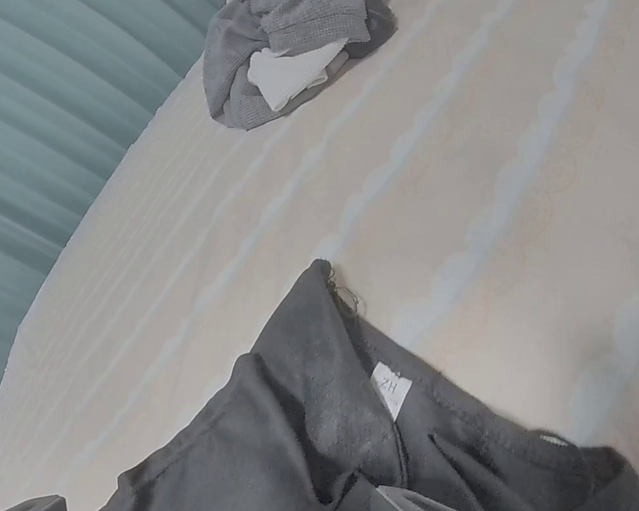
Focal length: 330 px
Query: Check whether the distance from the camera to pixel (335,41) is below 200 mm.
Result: Nope
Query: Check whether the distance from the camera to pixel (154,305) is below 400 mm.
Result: Yep
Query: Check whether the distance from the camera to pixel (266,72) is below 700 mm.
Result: Yep
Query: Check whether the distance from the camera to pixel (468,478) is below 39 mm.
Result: Nope
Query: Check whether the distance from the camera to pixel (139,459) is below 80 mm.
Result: Nope
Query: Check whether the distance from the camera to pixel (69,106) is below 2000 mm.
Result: Yep
